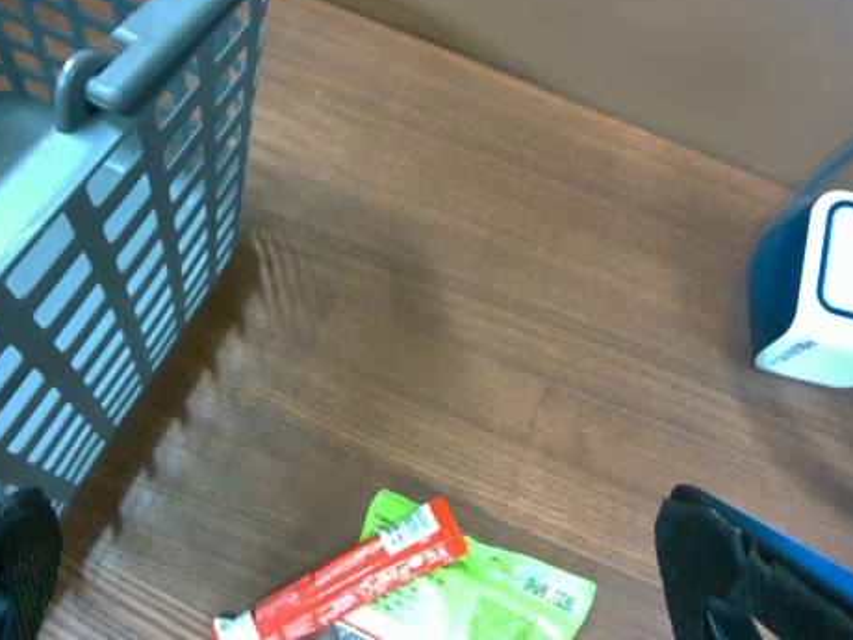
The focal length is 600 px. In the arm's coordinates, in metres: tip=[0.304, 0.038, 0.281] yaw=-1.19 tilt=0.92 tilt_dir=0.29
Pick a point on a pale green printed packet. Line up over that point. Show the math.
Pale green printed packet: at (497, 596)
Going straight down, the gripper lands at: (296, 580)
Error right in the picture ≈ 0.114 m
Error up in the picture ≈ -0.007 m
Picture right, in the arm's axes = (cos(yaw), sin(yaw)) = (cos(-1.19), sin(-1.19)) = (0.372, -0.928)
Picture up, in the arm's axes = (-sin(yaw), cos(yaw)) = (0.928, 0.372)
Move = error right · picture right + error up · picture up = 0.114 · (0.372, -0.928) + (-0.007) · (0.928, 0.372) = (0.036, -0.108) m
Goal = tip + move = (0.304, 0.038) + (0.036, -0.108) = (0.340, -0.070) m
Distance to move = √(0.036² + (-0.108)²) = 0.114 m
Lined up before moving (within 0.02 m)? 0.114 ≥ 0.02, so no
